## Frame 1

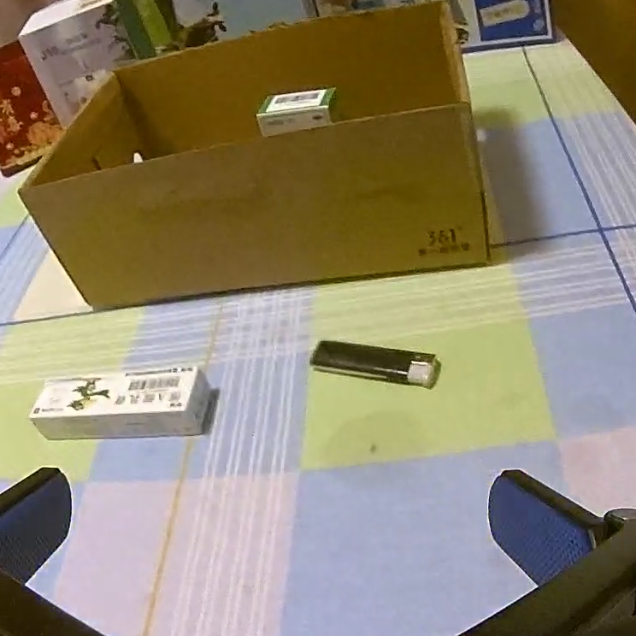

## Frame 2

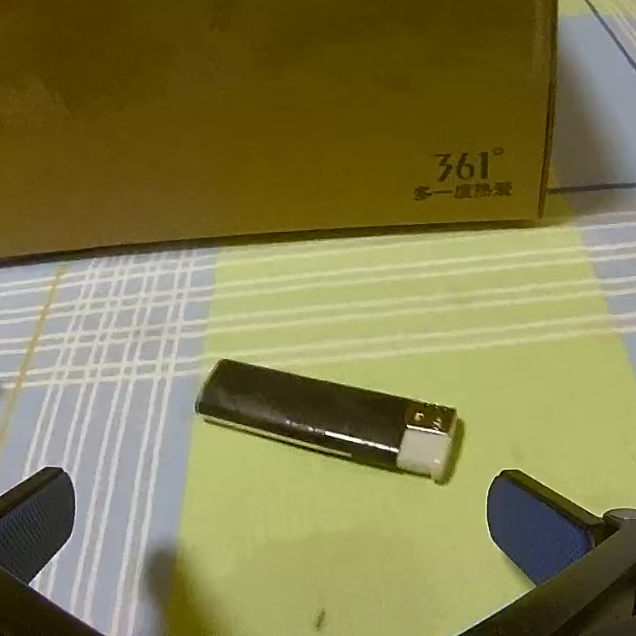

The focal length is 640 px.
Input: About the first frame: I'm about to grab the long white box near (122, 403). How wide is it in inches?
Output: 1.8 inches
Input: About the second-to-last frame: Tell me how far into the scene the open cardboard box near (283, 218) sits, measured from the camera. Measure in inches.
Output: 17.1 inches
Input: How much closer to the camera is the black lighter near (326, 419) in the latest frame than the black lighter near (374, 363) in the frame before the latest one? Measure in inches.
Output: 8.2 inches
